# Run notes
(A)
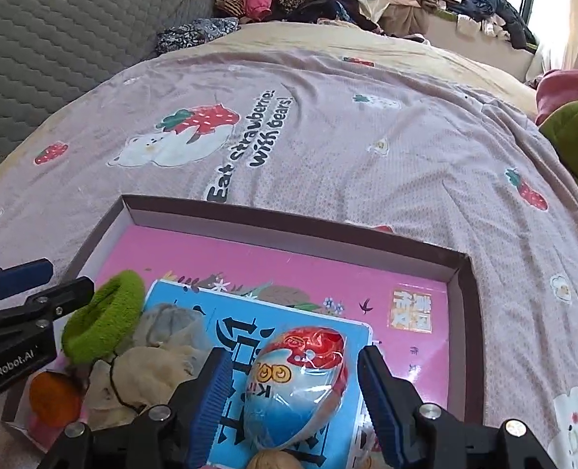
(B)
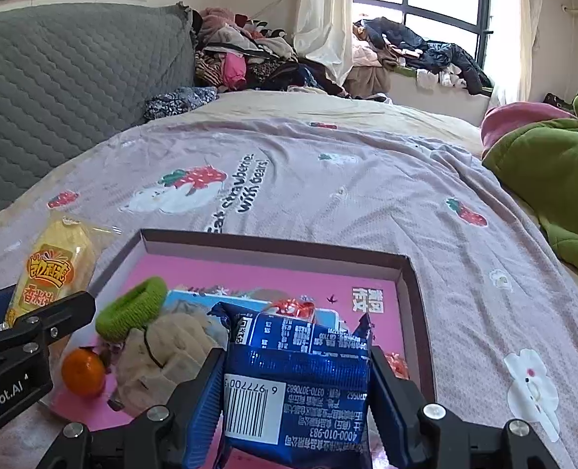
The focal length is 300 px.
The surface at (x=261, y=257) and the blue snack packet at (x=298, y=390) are 228 millimetres apart.
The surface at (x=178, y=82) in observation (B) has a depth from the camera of 1305 millimetres.
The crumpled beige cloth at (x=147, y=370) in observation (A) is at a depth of 129 millimetres.
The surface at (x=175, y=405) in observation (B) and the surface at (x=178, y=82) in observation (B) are 1567 millimetres apart.
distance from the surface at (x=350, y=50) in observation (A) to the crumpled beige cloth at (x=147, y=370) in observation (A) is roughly 942 millimetres
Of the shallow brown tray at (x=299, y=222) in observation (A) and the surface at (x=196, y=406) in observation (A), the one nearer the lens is the surface at (x=196, y=406) in observation (A).
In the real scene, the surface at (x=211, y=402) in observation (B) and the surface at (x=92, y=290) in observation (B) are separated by 234 millimetres, point to point.
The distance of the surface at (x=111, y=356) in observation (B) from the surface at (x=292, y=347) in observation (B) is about 190 millimetres.
